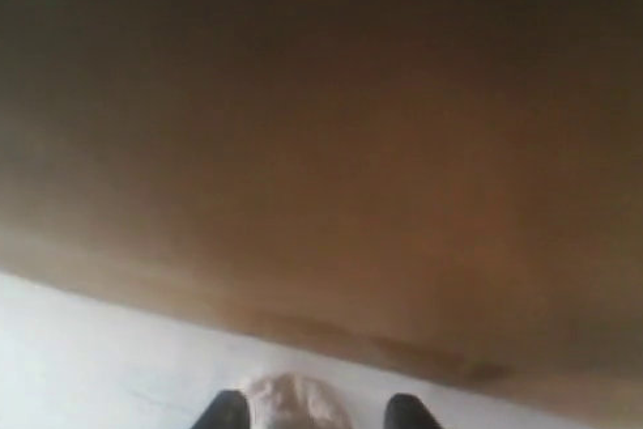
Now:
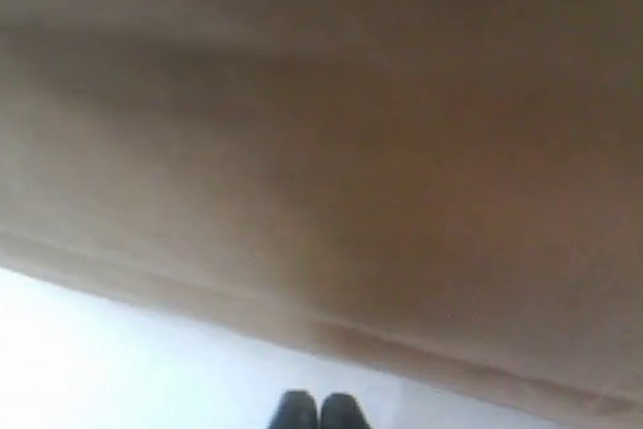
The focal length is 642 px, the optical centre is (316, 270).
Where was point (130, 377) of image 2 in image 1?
out of view
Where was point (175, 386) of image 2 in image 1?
[0, 344]
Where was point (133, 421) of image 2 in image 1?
out of view
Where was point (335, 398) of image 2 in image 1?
on the gripper
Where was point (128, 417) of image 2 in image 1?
out of view
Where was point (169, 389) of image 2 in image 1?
out of view
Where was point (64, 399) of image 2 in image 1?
out of view
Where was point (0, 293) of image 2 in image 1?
out of view
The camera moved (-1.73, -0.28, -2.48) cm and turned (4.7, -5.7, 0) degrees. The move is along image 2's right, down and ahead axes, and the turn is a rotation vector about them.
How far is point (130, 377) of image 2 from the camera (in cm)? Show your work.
Match in image 1: out of view, so can't triangulate
Depth ~ 17.0 cm
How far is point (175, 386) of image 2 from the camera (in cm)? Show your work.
Match in image 1: (0, 344)
Lens distortion: small
With the camera's turn undone = (0, 344) rotated by (-4.7, 5.7, 0) degrees = (73, 394)
Shift in x = 73 - 175 = -102 px
Pixels from centre = 73 - 316 = -243 px
Depth = (focal length * move right - pixels from centre * move ahead) / shift = (642 * (-1.73) - (-243) * (-2.48)) / (-102) = (-1110.66 - 602.64) / (-102) = -1713.3 / (-102) = 16.8 cm
